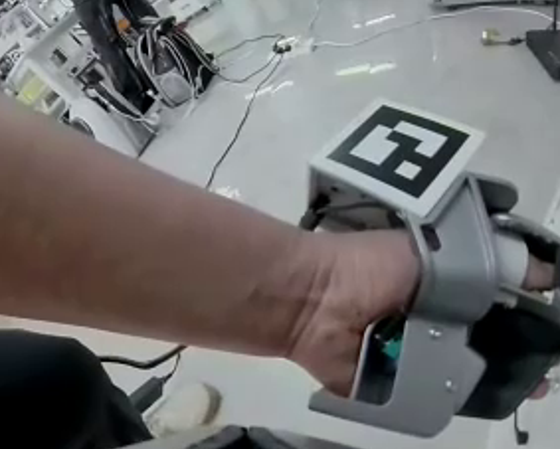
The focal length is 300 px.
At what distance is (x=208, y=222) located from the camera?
13.5 cm

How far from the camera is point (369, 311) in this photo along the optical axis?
0.402ft

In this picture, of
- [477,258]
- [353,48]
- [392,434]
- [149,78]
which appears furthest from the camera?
[149,78]

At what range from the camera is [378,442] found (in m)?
0.408

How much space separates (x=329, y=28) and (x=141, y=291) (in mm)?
1643

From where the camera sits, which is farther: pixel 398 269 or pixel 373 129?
pixel 373 129

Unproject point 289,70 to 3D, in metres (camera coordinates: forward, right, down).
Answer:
(1.274, 0.050, -0.674)

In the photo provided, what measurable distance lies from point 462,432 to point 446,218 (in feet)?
1.521

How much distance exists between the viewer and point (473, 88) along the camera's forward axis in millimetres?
779

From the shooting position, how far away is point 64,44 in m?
1.443

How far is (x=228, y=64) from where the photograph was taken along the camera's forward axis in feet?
5.442

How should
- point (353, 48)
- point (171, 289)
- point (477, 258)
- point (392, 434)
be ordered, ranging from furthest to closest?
point (353, 48), point (392, 434), point (171, 289), point (477, 258)

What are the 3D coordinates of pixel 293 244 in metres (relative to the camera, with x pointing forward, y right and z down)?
(0.139, 0.007, 0.009)

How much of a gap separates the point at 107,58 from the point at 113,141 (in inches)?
19.01

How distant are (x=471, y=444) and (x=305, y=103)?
3.461 ft

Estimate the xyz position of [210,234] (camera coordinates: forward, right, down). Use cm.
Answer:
(13.2, -3.1, 0.4)

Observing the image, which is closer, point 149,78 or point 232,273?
point 232,273

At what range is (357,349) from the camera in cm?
12.7

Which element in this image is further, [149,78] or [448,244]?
[149,78]

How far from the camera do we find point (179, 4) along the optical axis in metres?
3.128

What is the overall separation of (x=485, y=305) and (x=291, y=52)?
153.9 centimetres

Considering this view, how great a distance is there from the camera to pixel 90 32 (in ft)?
4.432

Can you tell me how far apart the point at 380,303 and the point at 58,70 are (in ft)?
6.898
